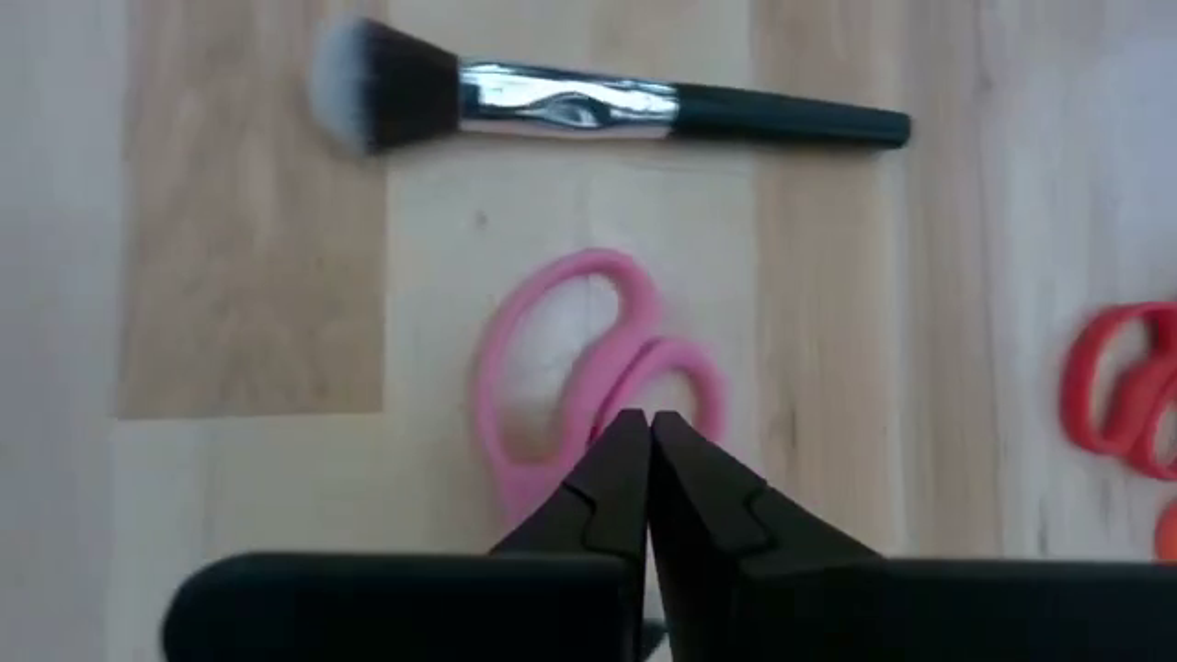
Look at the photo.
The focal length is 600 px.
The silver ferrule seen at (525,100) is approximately 13 mm in width.
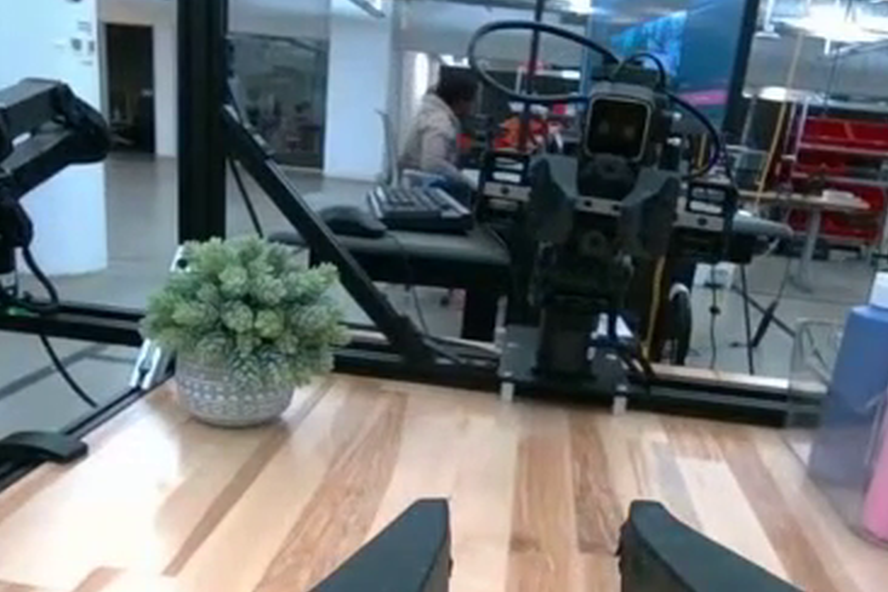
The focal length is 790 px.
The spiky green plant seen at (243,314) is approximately 130 mm in width.
